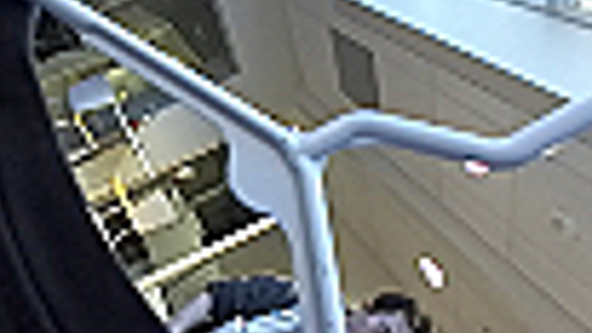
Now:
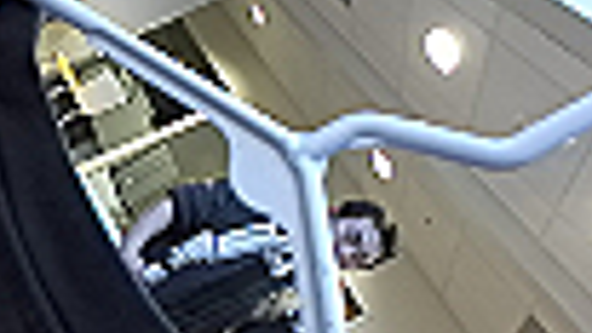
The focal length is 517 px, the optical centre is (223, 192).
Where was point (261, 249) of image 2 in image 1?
out of view
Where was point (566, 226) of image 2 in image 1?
out of view
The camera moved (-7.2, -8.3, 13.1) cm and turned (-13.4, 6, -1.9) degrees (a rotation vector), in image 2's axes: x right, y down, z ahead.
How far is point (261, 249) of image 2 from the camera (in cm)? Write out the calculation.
In image 1: out of view, so can't triangulate
Depth by eye ≈ 122.0 cm
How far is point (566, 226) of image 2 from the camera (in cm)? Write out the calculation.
In image 1: out of view, so can't triangulate
Depth by eye ≈ 239.0 cm
